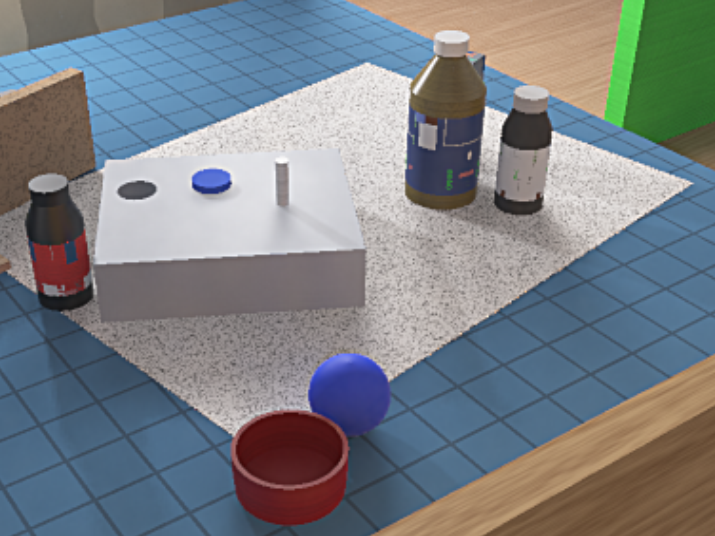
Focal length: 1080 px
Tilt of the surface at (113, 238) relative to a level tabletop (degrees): 0 deg
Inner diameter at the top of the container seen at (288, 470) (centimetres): 6.9 centimetres
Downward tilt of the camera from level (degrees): 33 deg
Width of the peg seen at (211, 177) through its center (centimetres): 3.4 centimetres
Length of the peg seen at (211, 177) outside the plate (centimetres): 0.7 centimetres
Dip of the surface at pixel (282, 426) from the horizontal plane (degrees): 89 deg
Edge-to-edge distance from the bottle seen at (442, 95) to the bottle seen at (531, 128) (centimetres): 1.7 centimetres
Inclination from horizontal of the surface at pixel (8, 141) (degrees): 90 deg
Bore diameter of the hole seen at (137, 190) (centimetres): 3.4 centimetres
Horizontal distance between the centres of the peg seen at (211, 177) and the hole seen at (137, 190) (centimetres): 6.4 centimetres
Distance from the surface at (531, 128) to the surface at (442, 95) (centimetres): 8.3 centimetres
